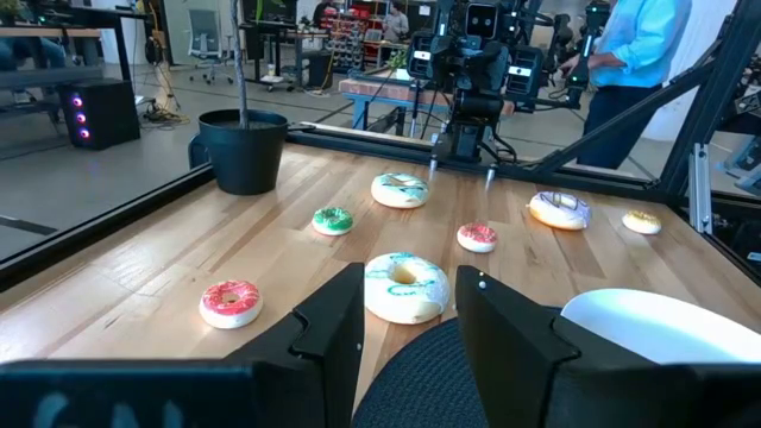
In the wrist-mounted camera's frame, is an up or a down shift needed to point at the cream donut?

down

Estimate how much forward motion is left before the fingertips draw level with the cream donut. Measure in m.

~0.203 metres

